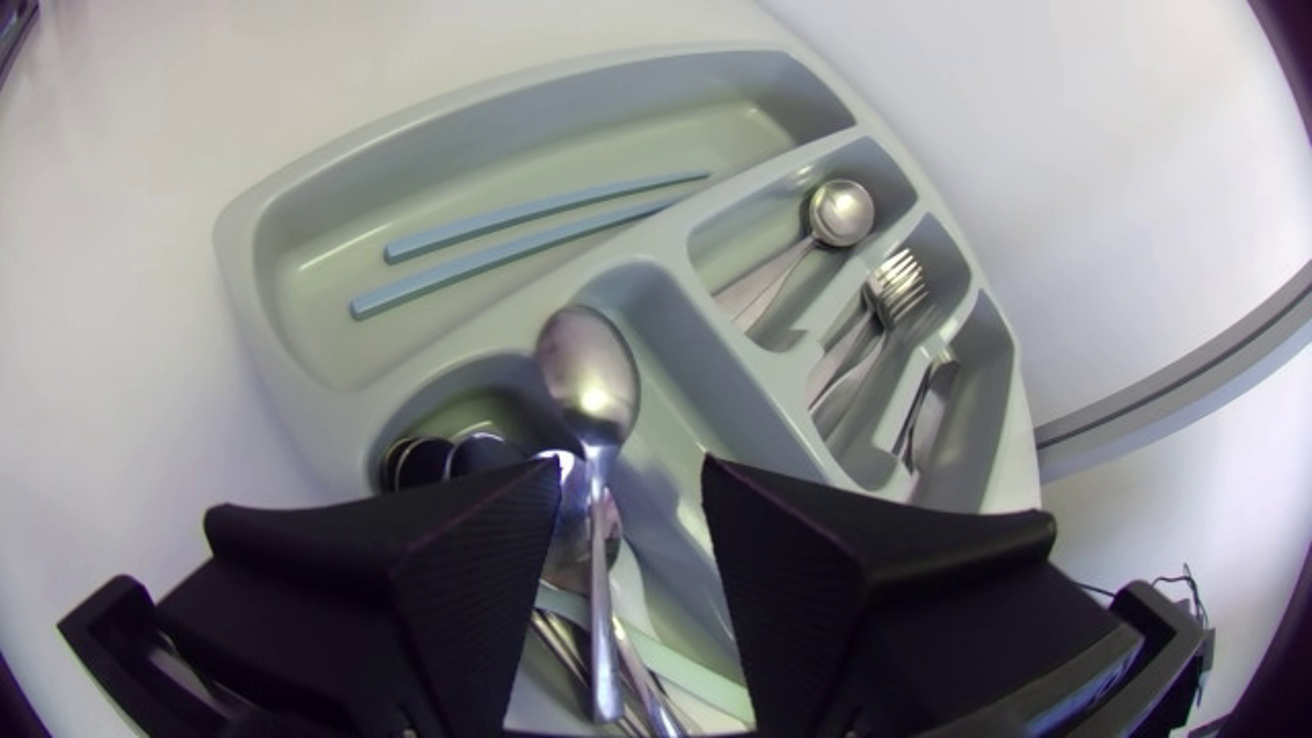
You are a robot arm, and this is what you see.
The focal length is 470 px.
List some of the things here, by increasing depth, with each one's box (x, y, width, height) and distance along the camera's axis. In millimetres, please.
- blue chopstick: [348, 197, 335, 123]; 138 mm
- blue chopstick: [383, 170, 326, 94]; 151 mm
- silver fork: [806, 248, 123, 189]; 272 mm
- gray cutlery tray: [215, 45, 804, 627]; 310 mm

